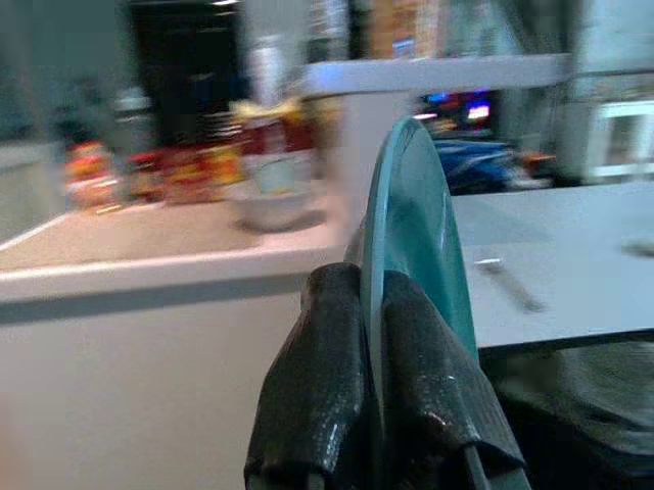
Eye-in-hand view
Prompt: Distance of pixel <153, 296> from the lens?
(A) 1.126 m
(B) 0.558 m
Response: B

Prompt: What is the depth value of pixel <400, 336>?
(A) 0.109 m
(B) 0.068 m
Response: B

Prompt: Estimate the camera's range to pixel <152, 254>.
(A) 0.573 m
(B) 0.385 m
Response: A

Prompt: Ranking pixel <336, 97> and pixel <426, 225> by distance from the camera, which comes out farther?
(A) pixel <426, 225>
(B) pixel <336, 97>
Response: B

